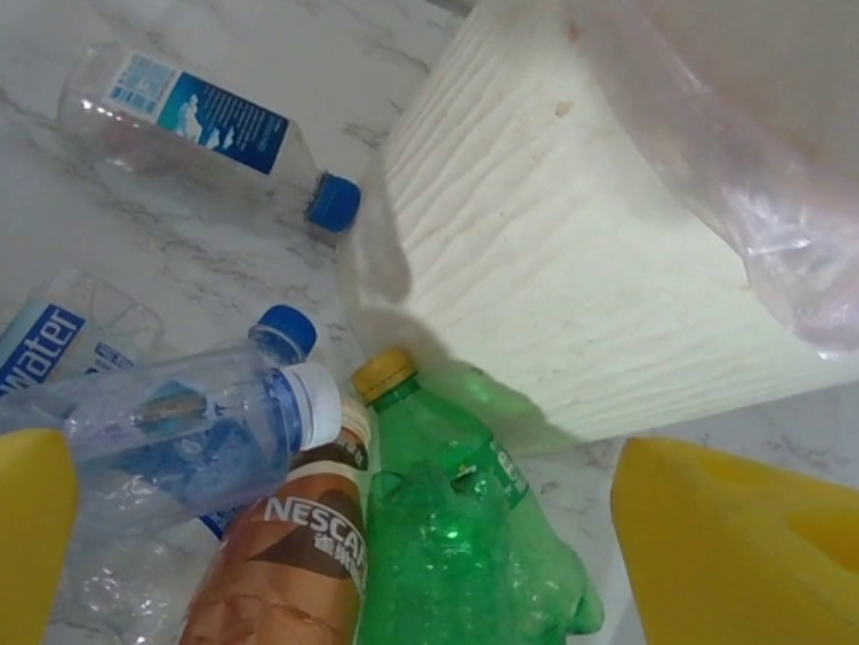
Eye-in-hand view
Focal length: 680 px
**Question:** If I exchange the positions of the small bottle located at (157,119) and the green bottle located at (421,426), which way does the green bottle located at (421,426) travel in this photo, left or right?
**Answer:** left

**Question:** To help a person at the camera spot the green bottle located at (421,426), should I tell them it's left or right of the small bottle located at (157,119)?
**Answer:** right

